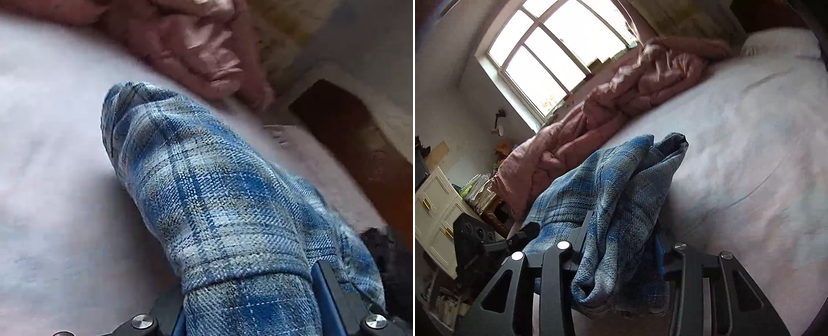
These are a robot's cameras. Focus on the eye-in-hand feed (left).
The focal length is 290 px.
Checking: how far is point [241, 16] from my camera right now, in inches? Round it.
Depth: 36 in.
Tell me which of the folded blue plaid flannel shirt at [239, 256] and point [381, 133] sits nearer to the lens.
The folded blue plaid flannel shirt at [239, 256] is closer.
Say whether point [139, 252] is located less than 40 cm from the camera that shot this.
yes
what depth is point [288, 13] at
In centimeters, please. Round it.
Estimated at 116 cm.
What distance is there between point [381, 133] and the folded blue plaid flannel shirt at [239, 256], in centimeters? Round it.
I get 140 cm.
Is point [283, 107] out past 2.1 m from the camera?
no
